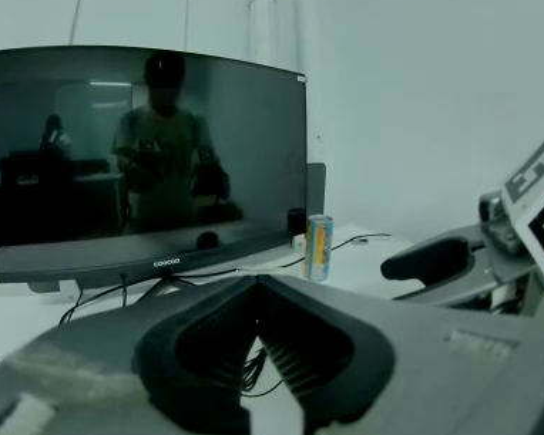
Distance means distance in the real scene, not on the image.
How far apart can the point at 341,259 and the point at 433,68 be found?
0.641 meters

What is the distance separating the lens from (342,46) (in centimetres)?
66.5

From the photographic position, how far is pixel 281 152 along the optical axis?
16.26 inches

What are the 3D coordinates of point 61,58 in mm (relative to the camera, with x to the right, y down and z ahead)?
(-294, -203, 160)

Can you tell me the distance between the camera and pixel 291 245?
2.178 feet

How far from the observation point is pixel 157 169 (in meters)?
0.295

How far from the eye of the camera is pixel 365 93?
0.674 metres

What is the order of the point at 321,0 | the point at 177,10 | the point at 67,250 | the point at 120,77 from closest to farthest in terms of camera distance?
the point at 120,77 < the point at 67,250 < the point at 177,10 < the point at 321,0

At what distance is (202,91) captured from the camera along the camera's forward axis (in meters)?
0.293

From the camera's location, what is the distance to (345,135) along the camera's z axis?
0.792m

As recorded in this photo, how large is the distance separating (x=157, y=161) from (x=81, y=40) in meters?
0.413

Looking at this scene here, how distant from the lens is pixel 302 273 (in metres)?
0.530

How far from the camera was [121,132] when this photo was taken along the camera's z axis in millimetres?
248

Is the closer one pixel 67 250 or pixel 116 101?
pixel 116 101

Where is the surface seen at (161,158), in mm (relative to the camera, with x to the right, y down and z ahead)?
(-169, -85, 293)

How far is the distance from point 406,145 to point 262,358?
2.322ft

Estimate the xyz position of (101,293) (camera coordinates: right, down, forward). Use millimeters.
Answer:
(-329, 171, 359)

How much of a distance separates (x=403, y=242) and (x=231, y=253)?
57.6 centimetres

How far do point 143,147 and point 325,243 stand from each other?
392mm

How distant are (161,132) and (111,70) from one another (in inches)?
4.84

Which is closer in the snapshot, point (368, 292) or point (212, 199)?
point (212, 199)

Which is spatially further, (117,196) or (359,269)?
(359,269)

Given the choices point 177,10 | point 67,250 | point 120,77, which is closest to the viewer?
point 120,77
